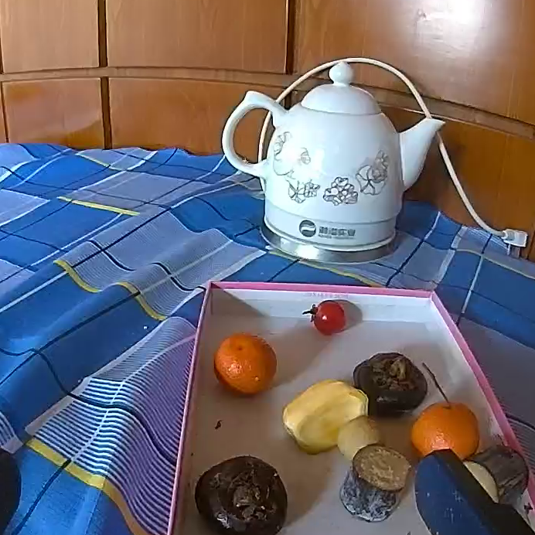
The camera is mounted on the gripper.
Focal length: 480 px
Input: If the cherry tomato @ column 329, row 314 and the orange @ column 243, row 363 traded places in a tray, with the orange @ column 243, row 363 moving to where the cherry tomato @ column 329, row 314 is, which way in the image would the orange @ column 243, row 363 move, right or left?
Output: right
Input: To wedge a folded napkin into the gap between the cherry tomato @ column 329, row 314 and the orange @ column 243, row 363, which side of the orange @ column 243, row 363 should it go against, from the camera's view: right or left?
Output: right
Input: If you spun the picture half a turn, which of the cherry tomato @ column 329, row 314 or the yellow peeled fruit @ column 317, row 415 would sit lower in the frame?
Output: the cherry tomato
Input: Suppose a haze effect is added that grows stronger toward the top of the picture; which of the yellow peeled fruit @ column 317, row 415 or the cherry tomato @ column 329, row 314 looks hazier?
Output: the cherry tomato
